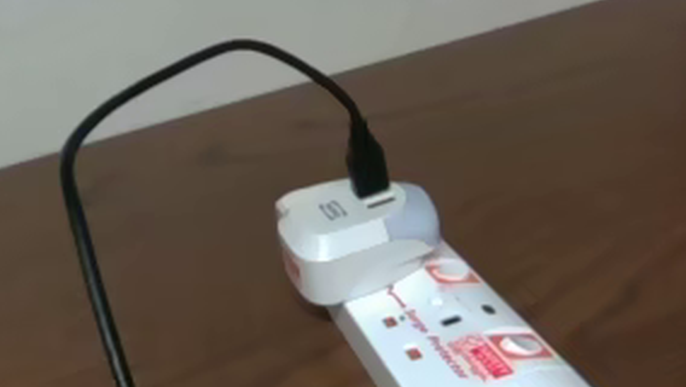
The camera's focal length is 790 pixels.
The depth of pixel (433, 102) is 59.0 centimeters.
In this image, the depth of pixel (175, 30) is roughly 59.6 centimeters.
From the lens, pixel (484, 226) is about 44.9 centimeters away.
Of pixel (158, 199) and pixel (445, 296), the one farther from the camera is pixel (158, 199).
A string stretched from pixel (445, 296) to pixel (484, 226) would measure 10.1 centimeters.
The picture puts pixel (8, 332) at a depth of 39.8 centimeters.
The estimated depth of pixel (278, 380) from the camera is 35.1 centimeters.
